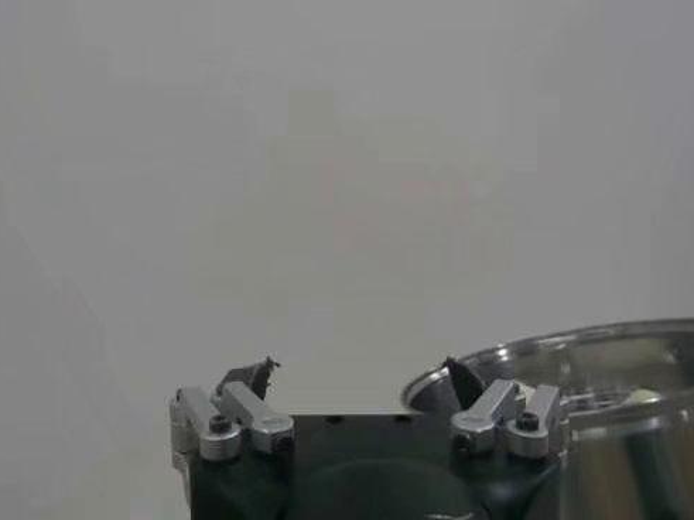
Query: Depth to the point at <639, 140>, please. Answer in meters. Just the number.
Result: 0.847
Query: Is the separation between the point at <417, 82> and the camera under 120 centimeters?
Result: yes
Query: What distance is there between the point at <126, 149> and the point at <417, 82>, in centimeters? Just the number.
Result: 46.6
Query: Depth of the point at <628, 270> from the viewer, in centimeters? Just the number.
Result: 82.1
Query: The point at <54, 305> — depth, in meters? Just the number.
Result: 0.645
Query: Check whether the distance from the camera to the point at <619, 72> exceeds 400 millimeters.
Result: yes
